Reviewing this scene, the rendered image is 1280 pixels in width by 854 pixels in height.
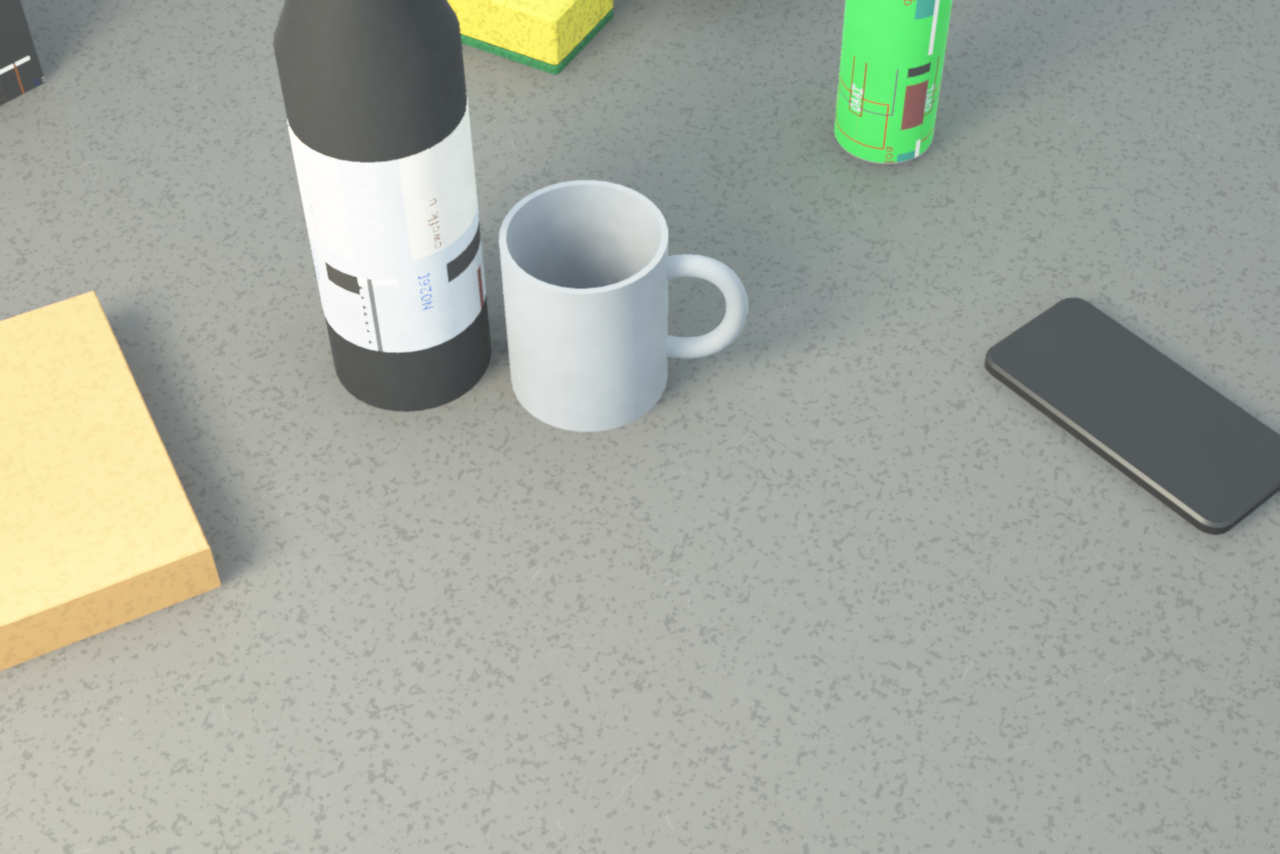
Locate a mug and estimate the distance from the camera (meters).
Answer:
(600, 331), 0.796 meters

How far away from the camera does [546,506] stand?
0.814m

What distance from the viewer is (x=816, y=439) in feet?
2.754

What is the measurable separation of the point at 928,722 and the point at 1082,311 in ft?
0.817

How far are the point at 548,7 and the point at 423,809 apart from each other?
18.92 inches

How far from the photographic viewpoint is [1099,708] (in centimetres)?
74.0

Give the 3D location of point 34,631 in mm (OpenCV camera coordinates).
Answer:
(-249, 84, 749)

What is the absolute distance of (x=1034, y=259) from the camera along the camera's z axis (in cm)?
92.0

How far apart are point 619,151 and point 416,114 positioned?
10.29 inches

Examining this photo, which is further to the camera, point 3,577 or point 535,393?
point 535,393

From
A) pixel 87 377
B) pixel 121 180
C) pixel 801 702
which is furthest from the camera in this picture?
pixel 121 180

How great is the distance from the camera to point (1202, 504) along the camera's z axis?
0.801 metres

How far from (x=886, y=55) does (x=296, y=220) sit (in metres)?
0.314

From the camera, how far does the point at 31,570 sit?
2.480 ft

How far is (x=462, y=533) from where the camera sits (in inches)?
31.64

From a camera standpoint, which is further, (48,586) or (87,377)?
(87,377)

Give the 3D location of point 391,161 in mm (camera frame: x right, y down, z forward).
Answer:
(-101, -108, 742)

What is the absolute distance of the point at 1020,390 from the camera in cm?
85.2
